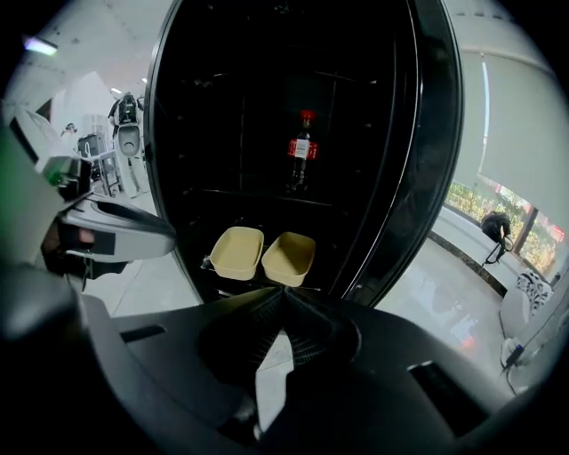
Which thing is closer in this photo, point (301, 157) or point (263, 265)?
point (301, 157)

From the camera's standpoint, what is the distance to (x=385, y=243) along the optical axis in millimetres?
116

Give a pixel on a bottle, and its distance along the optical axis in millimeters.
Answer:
(303, 148), 209 millimeters

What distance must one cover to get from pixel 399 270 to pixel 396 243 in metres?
0.034

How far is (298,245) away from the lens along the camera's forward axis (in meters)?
0.383

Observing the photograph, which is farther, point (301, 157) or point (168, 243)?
point (301, 157)

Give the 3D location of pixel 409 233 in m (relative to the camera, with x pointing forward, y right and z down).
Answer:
(0.096, 0.113, 0.007)

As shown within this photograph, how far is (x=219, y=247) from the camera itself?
314 millimetres

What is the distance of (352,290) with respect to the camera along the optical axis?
0.158 metres

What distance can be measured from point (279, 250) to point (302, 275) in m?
0.114

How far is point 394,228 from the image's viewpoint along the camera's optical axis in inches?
4.16

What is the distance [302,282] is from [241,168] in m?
0.379

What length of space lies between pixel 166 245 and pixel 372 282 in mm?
222

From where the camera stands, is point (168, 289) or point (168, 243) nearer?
point (168, 243)

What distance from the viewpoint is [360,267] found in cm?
14.4

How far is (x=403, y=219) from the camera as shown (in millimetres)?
97

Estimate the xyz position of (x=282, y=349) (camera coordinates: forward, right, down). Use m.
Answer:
(0.342, -0.008, 0.400)

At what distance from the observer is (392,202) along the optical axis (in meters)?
0.102
